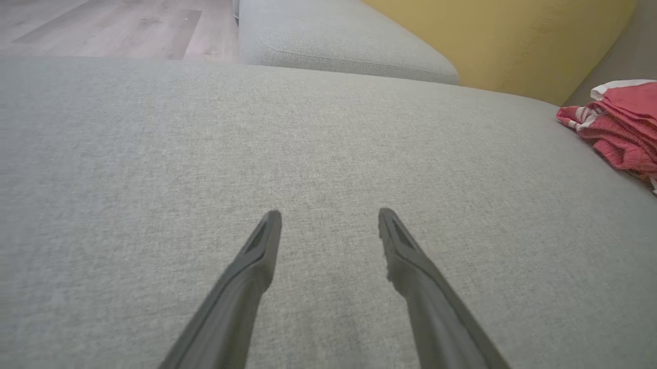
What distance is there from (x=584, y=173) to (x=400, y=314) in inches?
12.15

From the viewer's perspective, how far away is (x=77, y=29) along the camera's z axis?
121.4 cm

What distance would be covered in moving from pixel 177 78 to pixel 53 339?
0.244 meters

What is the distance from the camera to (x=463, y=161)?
0.760 ft

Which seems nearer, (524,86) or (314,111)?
(314,111)

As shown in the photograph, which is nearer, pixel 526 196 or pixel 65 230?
pixel 65 230

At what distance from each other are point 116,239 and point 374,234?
141 mm

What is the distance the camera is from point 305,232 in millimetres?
148

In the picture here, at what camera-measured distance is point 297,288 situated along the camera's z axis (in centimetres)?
12.7

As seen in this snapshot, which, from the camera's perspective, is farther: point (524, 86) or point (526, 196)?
point (524, 86)

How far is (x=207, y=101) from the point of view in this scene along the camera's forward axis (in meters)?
0.226

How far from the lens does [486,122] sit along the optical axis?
30.9 cm

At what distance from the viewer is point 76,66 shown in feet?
0.802

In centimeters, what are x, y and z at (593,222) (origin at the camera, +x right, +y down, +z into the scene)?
(24.1, 2.5, 21.7)

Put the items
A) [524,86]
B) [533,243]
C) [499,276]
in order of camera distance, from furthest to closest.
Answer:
[524,86] > [533,243] > [499,276]

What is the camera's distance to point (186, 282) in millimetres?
119

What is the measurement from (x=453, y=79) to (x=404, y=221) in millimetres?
664

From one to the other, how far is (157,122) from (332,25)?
583 mm

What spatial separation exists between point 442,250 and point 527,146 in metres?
0.224

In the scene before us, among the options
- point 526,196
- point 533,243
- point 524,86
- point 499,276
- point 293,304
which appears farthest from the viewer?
point 524,86

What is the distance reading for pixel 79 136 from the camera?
16.8 centimetres

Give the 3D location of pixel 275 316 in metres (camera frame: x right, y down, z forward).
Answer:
(-0.025, 0.057, 0.117)

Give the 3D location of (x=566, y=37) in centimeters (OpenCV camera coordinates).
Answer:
(56.6, -37.6, 55.8)
